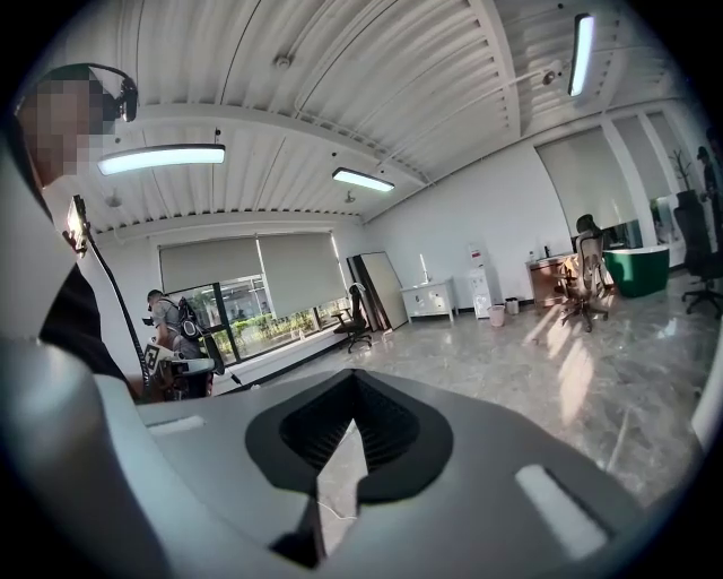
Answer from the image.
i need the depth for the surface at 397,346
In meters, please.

approximately 2.72 m

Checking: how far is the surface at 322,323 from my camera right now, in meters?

approximately 3.68 m

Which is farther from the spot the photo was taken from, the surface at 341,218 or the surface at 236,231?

the surface at 341,218

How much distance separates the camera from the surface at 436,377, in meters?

approximately 1.58 m

